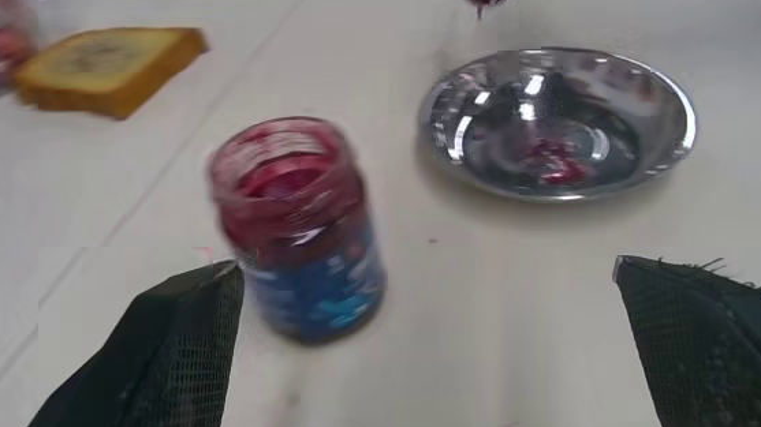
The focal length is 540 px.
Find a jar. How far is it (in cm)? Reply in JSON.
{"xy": [298, 225], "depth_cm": 18.3}
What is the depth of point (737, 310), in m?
0.070
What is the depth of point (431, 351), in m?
0.220
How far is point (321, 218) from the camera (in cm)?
18.6
